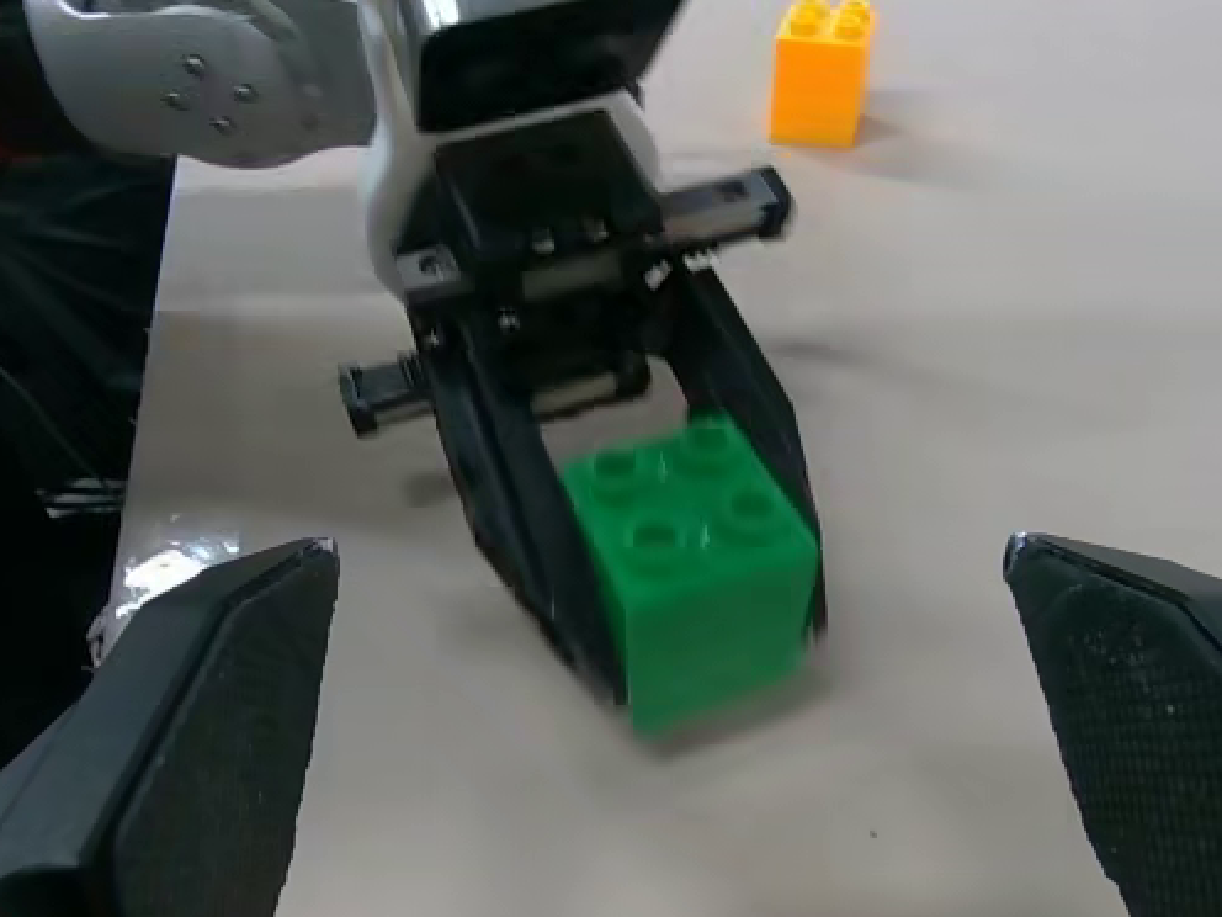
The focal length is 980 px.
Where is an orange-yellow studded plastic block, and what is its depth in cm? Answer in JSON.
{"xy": [821, 43], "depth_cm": 30.0}
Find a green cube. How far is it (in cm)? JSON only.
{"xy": [705, 553], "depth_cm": 15.3}
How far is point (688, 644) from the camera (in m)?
0.15
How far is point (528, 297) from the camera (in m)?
0.18
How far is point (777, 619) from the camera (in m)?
0.16
